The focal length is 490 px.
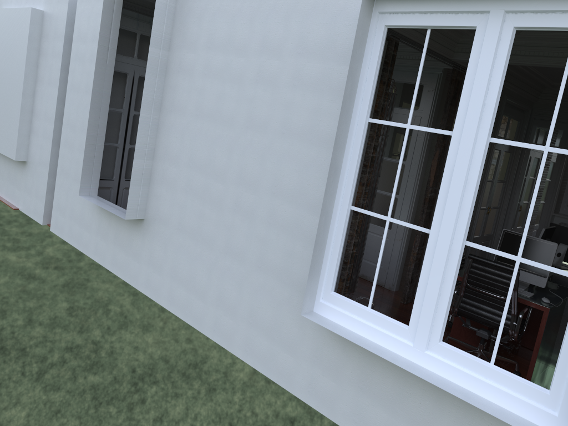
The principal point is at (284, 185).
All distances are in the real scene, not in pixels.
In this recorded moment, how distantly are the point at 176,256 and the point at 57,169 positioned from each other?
8.37 feet

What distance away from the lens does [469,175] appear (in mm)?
2543

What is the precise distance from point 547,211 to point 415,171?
2792mm

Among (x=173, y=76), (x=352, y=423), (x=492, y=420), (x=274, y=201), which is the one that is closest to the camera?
(x=492, y=420)

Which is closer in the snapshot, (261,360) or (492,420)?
(492,420)

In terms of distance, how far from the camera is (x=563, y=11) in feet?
7.43

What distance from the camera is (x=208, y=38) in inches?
163

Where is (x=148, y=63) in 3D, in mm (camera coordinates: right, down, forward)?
(-1209, -1092, 4396)

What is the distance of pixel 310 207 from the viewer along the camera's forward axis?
338 centimetres

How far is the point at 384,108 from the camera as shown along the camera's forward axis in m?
4.62

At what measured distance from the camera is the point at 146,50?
21.4 ft

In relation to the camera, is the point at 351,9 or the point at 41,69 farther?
the point at 41,69

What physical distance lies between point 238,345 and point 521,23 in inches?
115

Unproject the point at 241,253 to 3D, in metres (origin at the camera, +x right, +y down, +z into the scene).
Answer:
(-0.34, 0.53, 3.84)

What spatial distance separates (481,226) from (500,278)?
336 cm

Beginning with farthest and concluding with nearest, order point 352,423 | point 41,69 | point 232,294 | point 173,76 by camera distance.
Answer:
1. point 41,69
2. point 173,76
3. point 232,294
4. point 352,423

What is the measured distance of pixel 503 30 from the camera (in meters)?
2.45

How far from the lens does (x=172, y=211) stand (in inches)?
175

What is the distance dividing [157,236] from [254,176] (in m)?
1.38

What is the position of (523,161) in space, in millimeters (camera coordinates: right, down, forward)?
(3706, -378, 7605)

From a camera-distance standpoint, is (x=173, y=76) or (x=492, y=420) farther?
(x=173, y=76)

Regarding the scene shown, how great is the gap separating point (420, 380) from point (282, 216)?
1412 millimetres

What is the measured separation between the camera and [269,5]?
12.1 feet
